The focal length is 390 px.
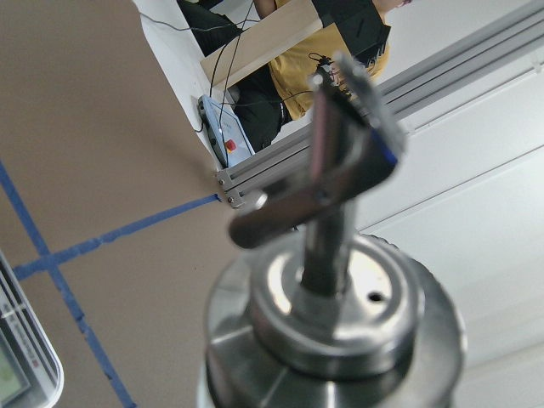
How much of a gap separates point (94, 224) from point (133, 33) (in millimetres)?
416

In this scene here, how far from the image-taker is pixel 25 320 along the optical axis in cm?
23.9

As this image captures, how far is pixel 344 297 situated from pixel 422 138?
2435 mm

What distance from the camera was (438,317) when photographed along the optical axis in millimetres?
131

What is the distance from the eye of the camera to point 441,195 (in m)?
2.385

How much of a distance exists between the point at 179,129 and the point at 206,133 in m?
0.417

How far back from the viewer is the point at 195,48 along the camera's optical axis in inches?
51.19

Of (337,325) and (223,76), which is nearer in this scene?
(337,325)

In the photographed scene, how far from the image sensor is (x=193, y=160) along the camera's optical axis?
619mm

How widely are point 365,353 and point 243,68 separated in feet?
4.113

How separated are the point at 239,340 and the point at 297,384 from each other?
0.023m

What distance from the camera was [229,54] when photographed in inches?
49.47

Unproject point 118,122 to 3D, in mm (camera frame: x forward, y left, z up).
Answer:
(475, 186, 96)

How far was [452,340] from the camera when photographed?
0.125 meters

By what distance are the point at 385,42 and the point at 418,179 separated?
1.377 m

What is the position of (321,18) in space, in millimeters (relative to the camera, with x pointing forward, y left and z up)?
(1197, -148, 562)

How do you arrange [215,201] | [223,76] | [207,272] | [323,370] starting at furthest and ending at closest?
[223,76] → [215,201] → [207,272] → [323,370]

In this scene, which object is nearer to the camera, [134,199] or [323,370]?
[323,370]

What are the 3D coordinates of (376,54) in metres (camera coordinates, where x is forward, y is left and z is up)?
(1.203, -0.316, 0.453)

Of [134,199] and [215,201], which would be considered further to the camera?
[215,201]

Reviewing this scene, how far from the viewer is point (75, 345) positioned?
11.19 inches

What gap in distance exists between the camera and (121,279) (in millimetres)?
358

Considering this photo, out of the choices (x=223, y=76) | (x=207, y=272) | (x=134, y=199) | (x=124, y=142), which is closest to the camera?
(x=134, y=199)
